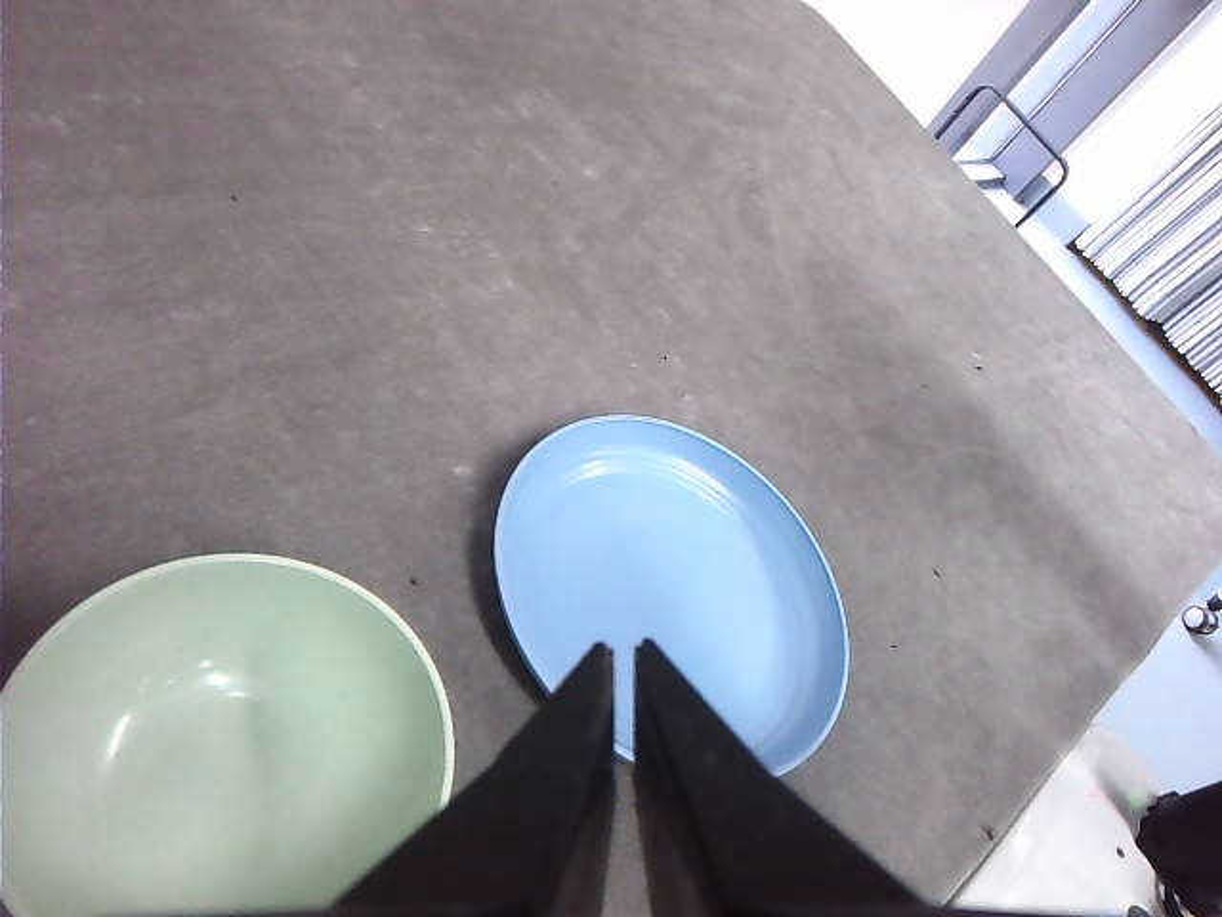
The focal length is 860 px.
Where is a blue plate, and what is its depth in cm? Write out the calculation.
Position in the image: (638, 530)
Edges: (522, 462), (825, 734)
Apparent span = √((825 − 522)² + (734 − 462)²) = 407 px
Physical span ≈ 19.9 cm
Depth = focal length × physical span / apparent span = 860 × 19.9 / 407 = 42.0 cm
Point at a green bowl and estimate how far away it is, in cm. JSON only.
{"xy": [231, 734], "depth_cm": 32.7}
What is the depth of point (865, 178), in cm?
87.6
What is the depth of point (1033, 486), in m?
0.688
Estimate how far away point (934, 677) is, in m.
0.515
